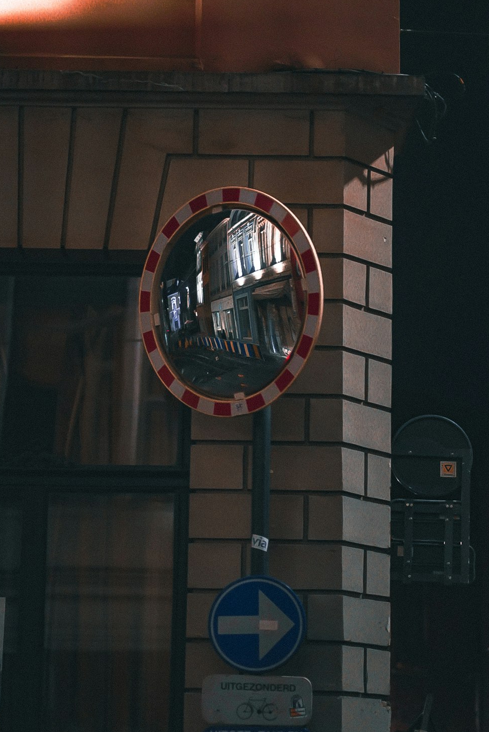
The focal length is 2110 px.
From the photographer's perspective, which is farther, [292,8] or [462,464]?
[462,464]

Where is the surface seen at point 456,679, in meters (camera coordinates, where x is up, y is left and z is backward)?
(-2.90, -1.95, -19.48)

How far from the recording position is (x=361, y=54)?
13247 mm

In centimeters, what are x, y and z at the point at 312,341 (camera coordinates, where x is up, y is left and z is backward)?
(12, -35, -1068)

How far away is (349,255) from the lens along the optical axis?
1265cm

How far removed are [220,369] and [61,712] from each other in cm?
238

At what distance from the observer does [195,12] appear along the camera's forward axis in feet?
43.7

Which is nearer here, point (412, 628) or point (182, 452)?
point (182, 452)

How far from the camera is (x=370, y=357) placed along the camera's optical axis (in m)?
12.7

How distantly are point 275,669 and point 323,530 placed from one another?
1962 millimetres

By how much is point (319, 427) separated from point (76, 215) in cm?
202

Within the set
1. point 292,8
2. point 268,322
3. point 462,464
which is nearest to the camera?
point 268,322

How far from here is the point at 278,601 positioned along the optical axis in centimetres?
994

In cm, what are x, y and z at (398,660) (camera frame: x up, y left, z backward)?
(-273, -142, -1953)

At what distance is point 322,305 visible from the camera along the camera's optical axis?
10945 mm

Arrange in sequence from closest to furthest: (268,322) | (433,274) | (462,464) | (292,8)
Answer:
1. (268,322)
2. (292,8)
3. (462,464)
4. (433,274)

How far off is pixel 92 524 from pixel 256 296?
2.24 meters

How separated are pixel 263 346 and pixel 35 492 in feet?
7.51

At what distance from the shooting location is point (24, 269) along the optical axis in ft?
43.0

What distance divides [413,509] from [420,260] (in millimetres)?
4541

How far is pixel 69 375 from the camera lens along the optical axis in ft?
42.3

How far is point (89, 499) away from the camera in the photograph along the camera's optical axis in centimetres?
1262

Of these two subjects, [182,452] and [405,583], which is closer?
[182,452]
